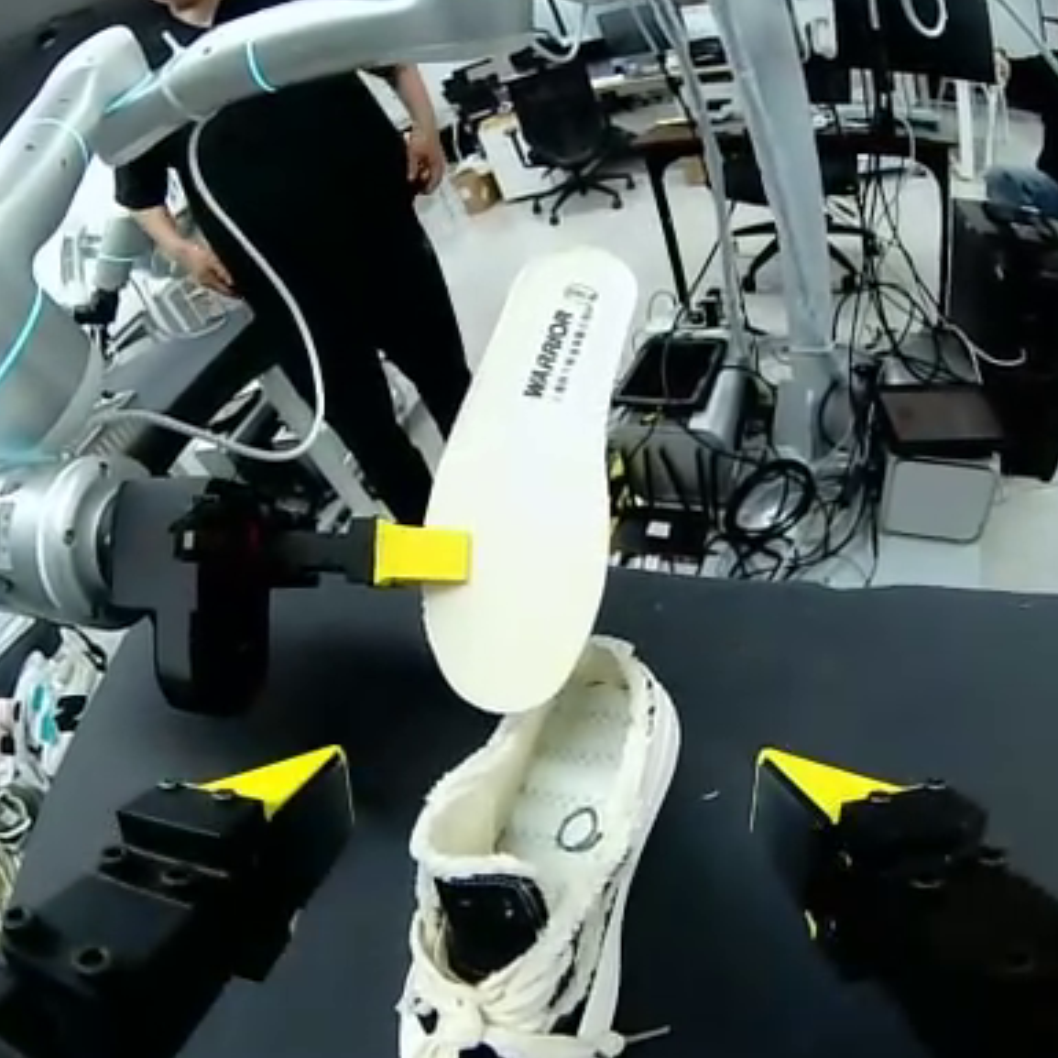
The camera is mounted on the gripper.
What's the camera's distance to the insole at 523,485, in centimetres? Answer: 24.7 cm, roughly.
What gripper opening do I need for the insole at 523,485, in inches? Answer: About 2.8 in.
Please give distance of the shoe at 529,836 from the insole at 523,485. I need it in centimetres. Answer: roughly 18.1 cm
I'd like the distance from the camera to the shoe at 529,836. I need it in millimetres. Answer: That's 280 mm.
